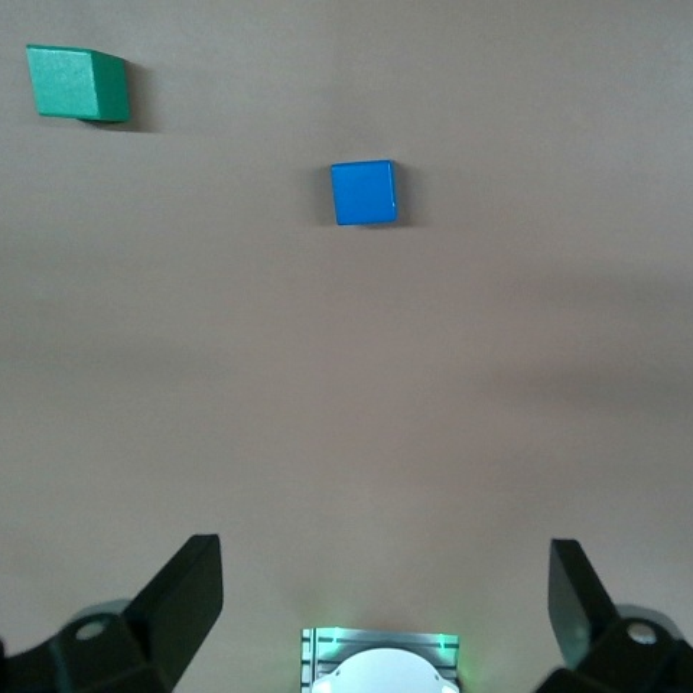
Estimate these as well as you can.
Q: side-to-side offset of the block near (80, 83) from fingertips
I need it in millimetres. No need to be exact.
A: left 253
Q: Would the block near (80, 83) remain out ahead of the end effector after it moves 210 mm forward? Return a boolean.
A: True
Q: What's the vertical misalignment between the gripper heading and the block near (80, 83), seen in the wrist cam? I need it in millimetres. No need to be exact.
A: up 231
